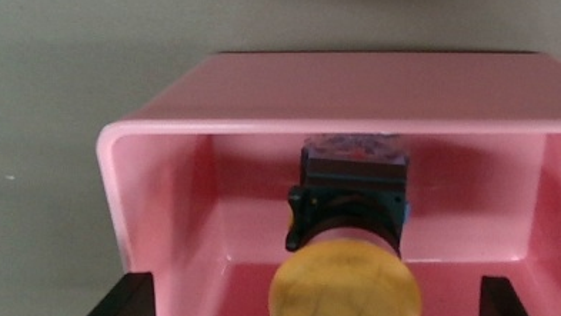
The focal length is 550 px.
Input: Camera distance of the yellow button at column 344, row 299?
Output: The camera is 13.2 cm from the yellow button at column 344, row 299.
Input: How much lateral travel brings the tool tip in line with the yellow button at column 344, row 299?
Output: Estimate: 0.7 cm to the right.
